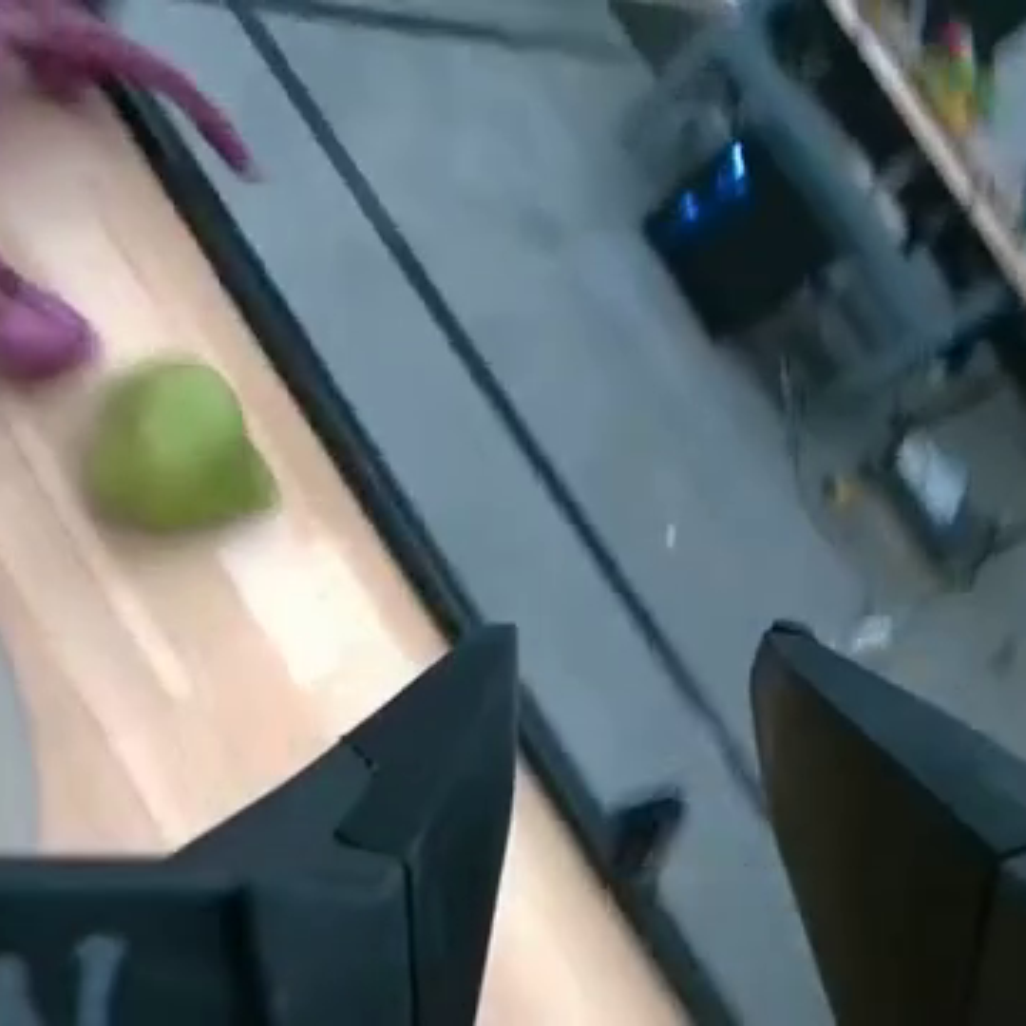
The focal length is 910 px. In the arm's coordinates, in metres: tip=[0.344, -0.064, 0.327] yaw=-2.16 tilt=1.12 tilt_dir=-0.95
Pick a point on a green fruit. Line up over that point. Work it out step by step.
Green fruit: pixel (178, 474)
Going straight down, the gripper lands at: (21, 1008)
Error right in the picture ≈ -0.015 m (as if seen from straight overhead; perspective puts the point's pixel right of the landing spot)
Error up in the picture ≈ 0.209 m
Picture right, in the arm's axes = (cos(yaw), sin(yaw)) = (cos(-2.16), sin(-2.16)) = (-0.556, -0.831)
Picture up, in the arm's axes = (-sin(yaw), cos(yaw)) = (0.831, -0.556)
Move = error right × picture right + error up × picture up = -0.015 × (-0.556, -0.831) + 0.209 × (0.831, -0.556) = (0.182, -0.104) m
Goal = tip + move = (0.344, -0.064) + (0.182, -0.104) = (0.526, -0.168) m
Length of the move = √(0.182² + (-0.104)²) = 0.210 m
Already lined up (within 0.02 m)? 0.210 ≥ 0.02, so no
